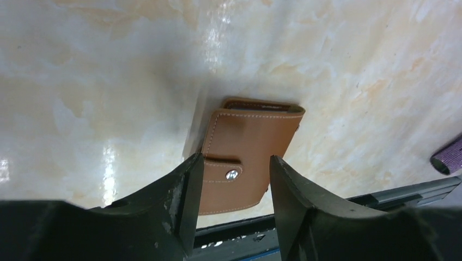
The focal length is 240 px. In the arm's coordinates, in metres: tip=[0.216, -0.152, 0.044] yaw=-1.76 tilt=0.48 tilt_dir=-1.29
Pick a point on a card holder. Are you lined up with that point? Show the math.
Card holder: at (252, 128)
Going straight down, the gripper lands at: (223, 143)
Gap right in the picture ≈ 0.021 m
Gap up in the picture ≈ 0.008 m
Picture right, in the arm's axes = (cos(yaw), sin(yaw)) = (cos(-1.76), sin(-1.76)) = (-0.188, -0.982)
Picture up, in the arm's axes = (-sin(yaw), cos(yaw)) = (0.982, -0.188)
Move = gap right * picture right + gap up * picture up = 0.021 * (-0.188, -0.982) + 0.008 * (0.982, -0.188) = (0.004, -0.022) m
Target = tip + move = (0.216, -0.152) + (0.004, -0.022) = (0.220, -0.174) m
Length of the move = sqrt(0.004^2 + (-0.022)^2) = 0.022 m
Lined up (within 0.02 m)? 0.022 >= 0.02, so no
